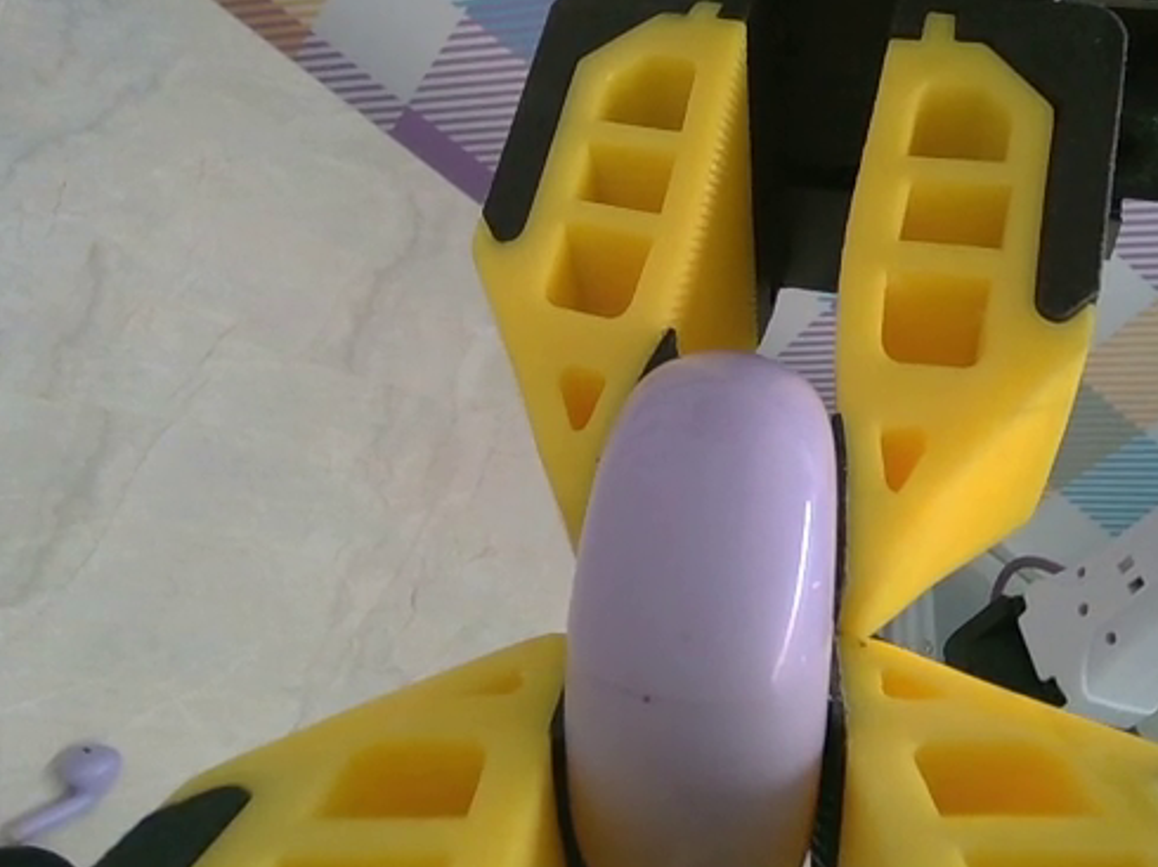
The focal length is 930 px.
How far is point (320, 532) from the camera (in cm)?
40.9
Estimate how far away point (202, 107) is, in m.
0.54
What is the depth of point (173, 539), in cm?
36.6
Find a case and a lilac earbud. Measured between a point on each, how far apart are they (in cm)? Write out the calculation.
Case: pixel (705, 620), depth ~ 6.3 cm
Lilac earbud: pixel (72, 780), depth ~ 29.3 cm
Difference in the image plane ~ 23.4 cm
Depth difference = 29.3 - 6.3 = 23.0 cm
Distance = sqrt(difference in the image plane**2 + depth difference**2) = sqrt(23.4**2 + 23.0**2) = 32.8 cm
